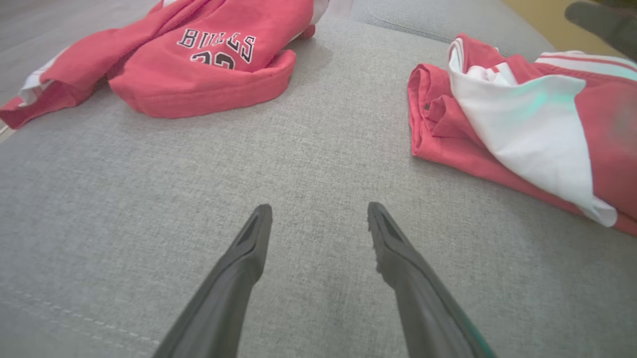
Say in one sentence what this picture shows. Two bundles of red fabric with white parts lie on a grey fabric-like surface, with the dark tips of a gripper reaching in from the bottom.
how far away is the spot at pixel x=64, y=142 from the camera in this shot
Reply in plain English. That's 15.6 centimeters.
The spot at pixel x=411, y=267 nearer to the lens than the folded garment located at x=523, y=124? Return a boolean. true
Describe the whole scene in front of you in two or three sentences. Your two dark gripper fingers point forward over a grey, fabric-like surface. Red cloth printed with dark, white-edged lettering lies at the upper left, and a folded red and white cloth lies at the right. The area between them is clear.
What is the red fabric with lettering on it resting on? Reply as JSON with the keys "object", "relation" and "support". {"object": "red fabric with lettering", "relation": "on", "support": "grey surface"}
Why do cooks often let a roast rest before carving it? Resting helps the meat hold on to more of its juices when it is cut.
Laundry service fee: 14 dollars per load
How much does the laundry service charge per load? The laundry service charges 14 dollars per load.
